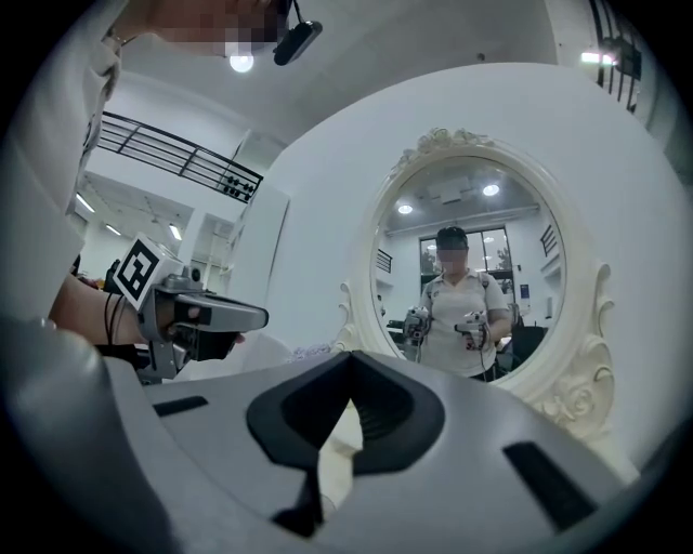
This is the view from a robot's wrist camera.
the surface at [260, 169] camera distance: 299.9 cm.
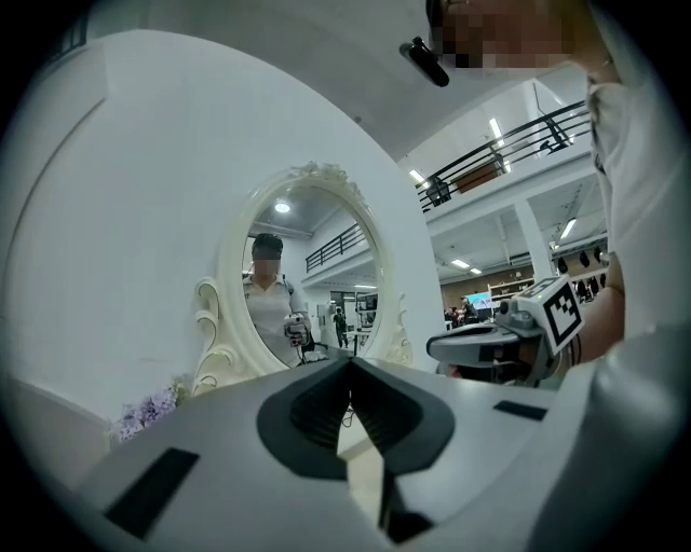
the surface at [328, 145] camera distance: 57.6 cm.
